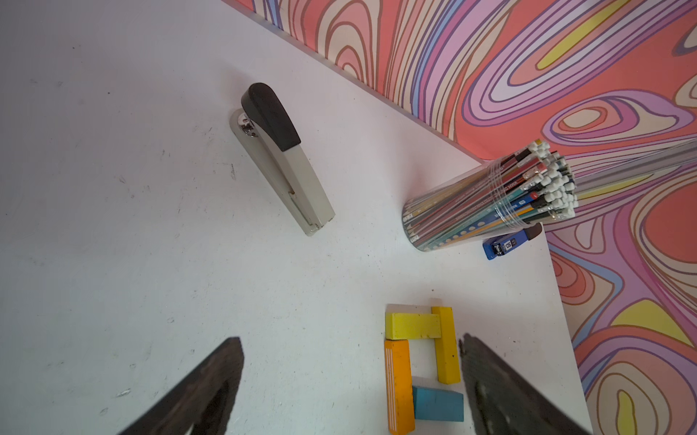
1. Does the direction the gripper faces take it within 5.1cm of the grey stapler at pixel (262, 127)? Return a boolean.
False
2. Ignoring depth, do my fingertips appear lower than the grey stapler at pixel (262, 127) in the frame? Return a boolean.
True
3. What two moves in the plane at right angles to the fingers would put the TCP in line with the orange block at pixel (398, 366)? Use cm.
Right 5.5cm, down 18.7cm
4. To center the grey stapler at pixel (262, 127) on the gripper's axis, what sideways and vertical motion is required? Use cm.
Left 8.3cm, up 5.2cm
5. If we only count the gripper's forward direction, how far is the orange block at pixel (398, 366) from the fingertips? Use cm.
11.5cm
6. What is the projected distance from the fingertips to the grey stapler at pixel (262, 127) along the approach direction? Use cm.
18.0cm
